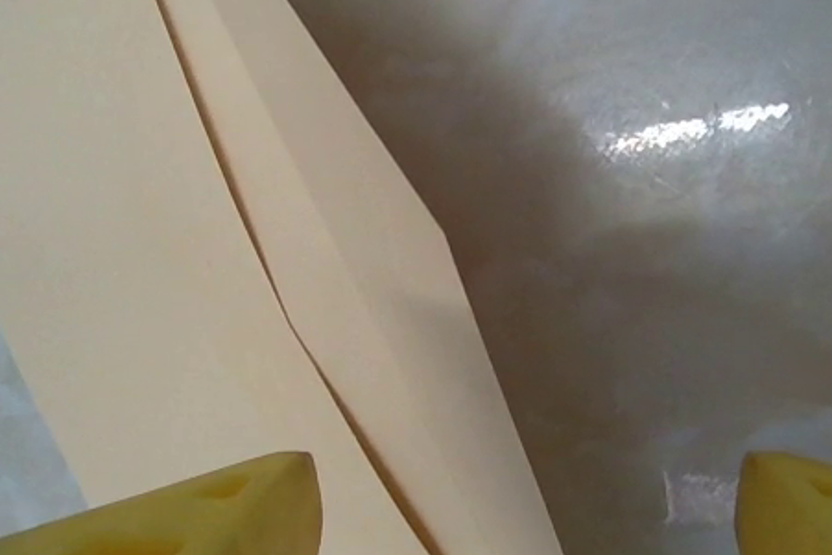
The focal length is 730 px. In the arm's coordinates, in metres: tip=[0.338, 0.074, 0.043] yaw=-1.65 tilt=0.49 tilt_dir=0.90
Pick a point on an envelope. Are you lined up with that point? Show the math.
Envelope: pixel (139, 227)
Where the gripper would land: (607, 389)
Error right in the picture ≈ -0.106 m
Error up in the picture ≈ 0.020 m
Picture right, in the arm's axes = (cos(yaw), sin(yaw)) = (cos(-1.65), sin(-1.65)) = (-0.079, -0.997)
Picture up, in the arm's axes = (-sin(yaw), cos(yaw)) = (0.997, -0.079)
Move = error right × picture right + error up × picture up = -0.106 × (-0.079, -0.997) + 0.020 × (0.997, -0.079) = (0.028, 0.104) m
New position = tip + move = (0.338, 0.074) + (0.028, 0.104) = (0.366, 0.178) m
Distance to move = √(0.028² + 0.104²) = 0.108 m
Lined up (within 0.02 m)? 0.108 ≥ 0.02, so no
